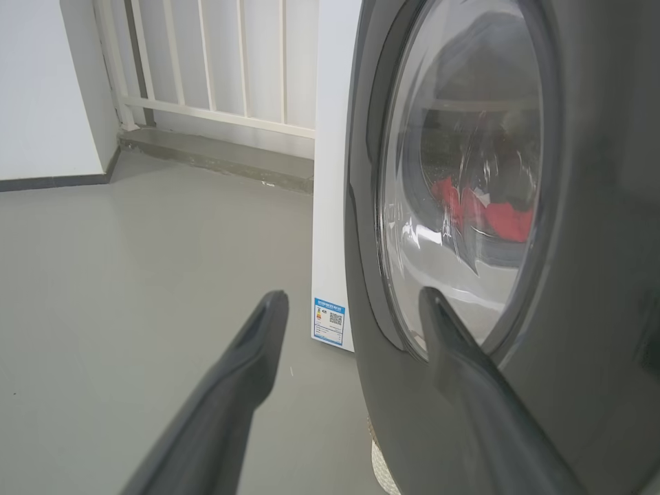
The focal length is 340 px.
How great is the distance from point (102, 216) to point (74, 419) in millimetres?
683

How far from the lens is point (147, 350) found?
2.224ft

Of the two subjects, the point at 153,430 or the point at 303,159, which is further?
the point at 303,159

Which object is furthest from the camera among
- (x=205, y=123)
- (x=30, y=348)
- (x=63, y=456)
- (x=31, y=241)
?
(x=205, y=123)

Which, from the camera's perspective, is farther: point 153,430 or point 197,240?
point 197,240

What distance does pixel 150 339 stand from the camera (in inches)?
27.53

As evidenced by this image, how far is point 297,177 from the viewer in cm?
110.8

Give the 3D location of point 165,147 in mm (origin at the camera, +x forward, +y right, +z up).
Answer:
(1263, -598, 366)

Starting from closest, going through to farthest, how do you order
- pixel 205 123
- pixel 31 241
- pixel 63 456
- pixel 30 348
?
pixel 63 456
pixel 30 348
pixel 31 241
pixel 205 123

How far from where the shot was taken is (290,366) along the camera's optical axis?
0.675m

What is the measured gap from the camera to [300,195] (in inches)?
45.81

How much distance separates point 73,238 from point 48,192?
38.1 centimetres

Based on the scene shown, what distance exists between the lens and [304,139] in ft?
3.816

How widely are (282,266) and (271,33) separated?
710 mm

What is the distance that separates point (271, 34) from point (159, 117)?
0.605 m

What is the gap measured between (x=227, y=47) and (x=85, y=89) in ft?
1.494

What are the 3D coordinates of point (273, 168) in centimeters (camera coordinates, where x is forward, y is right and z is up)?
(114.1, -18.6, 26.5)

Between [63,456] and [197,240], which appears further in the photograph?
[197,240]

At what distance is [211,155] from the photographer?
1.207m

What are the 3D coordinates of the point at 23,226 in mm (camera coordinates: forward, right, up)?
(1019, -887, 61)

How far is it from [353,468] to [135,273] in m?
0.669

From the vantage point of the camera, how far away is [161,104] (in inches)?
48.42

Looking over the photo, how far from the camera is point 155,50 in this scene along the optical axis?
1.189 meters
